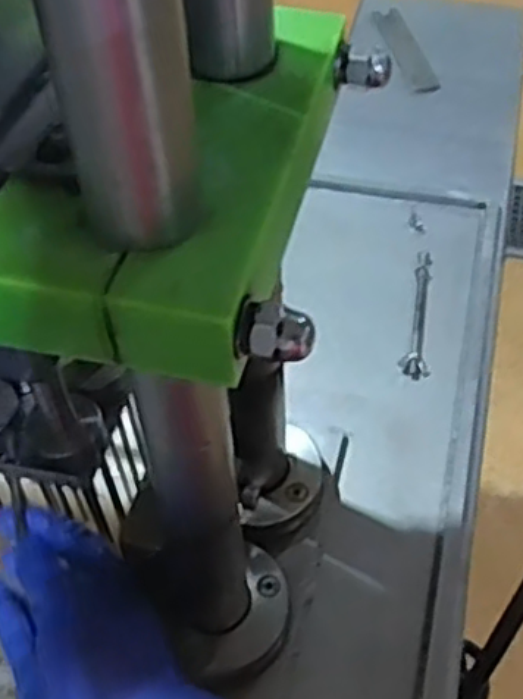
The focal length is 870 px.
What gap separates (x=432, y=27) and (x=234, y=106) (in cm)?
69.7

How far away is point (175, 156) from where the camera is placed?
9.83 inches

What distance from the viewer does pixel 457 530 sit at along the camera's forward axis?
528 mm

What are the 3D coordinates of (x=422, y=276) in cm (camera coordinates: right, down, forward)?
(12.7, -5.8, 68.0)

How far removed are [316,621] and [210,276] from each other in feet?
1.011

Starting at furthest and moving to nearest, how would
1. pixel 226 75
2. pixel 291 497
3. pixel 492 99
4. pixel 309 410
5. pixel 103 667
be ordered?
pixel 492 99 → pixel 309 410 → pixel 291 497 → pixel 103 667 → pixel 226 75

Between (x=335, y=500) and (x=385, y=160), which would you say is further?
(x=385, y=160)

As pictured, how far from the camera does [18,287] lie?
9.95 inches

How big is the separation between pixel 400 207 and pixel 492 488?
109.8cm

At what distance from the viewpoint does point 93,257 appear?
0.837 feet

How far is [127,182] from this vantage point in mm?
250

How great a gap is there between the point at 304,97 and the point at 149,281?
0.327 feet

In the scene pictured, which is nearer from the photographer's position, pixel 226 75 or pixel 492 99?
pixel 226 75

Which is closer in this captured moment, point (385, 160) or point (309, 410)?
point (309, 410)

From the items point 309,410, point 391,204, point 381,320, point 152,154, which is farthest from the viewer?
point 391,204

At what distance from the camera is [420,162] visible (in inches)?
30.70

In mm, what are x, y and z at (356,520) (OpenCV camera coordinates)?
(60, 108, 543)

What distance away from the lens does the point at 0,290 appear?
0.836 feet

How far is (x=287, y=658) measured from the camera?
486 millimetres

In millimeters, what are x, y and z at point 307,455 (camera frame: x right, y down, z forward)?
(29, 67, 550)

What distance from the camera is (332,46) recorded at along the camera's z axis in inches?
12.85

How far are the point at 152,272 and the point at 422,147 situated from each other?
1.953 ft

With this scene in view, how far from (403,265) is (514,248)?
5.464 ft
